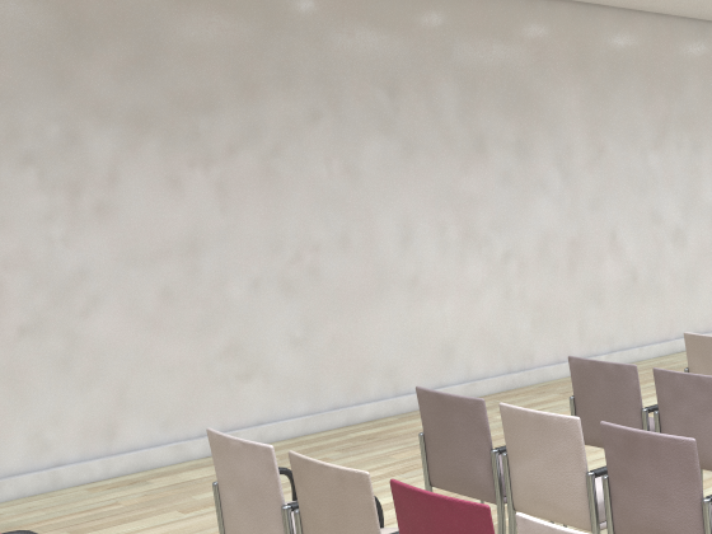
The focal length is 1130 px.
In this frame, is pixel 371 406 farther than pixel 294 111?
Yes

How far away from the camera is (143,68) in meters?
7.39

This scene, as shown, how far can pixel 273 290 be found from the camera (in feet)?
27.0

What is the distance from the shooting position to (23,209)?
688 centimetres

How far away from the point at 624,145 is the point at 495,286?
2.34 metres

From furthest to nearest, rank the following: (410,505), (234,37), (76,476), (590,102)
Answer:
(590,102), (234,37), (76,476), (410,505)

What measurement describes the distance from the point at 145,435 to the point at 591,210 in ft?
16.9

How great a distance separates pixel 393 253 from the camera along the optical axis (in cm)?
904

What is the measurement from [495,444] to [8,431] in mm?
3312

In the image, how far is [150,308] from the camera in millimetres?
7540

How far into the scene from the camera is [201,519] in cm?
647

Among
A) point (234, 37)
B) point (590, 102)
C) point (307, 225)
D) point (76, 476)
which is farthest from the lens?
point (590, 102)

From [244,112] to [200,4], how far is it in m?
0.82

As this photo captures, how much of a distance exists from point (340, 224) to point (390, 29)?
163cm

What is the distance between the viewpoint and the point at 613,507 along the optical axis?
485cm

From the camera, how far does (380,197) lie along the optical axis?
8.91 metres

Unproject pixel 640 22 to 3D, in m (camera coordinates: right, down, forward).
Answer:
(2.86, -2.46, 11.22)

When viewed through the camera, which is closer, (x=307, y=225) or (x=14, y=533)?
(x=14, y=533)

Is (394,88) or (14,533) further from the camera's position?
(394,88)

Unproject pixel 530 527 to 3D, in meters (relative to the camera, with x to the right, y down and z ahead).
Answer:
(0.53, 0.79, 3.51)

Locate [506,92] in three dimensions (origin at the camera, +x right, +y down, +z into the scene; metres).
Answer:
(1.33, -1.54, 9.89)

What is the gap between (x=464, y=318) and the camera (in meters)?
9.66

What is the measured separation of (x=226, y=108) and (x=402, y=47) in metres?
1.83
